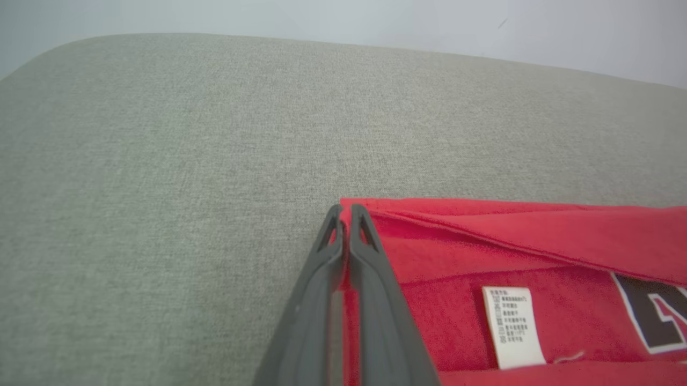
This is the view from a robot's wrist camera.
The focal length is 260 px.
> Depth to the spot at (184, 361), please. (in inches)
3.7 in
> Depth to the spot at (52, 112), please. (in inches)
6.8 in
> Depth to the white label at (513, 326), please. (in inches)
4.2 in
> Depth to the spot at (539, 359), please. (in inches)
4.0 in
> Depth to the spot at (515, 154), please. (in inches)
7.0 in
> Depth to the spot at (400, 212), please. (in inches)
5.0 in
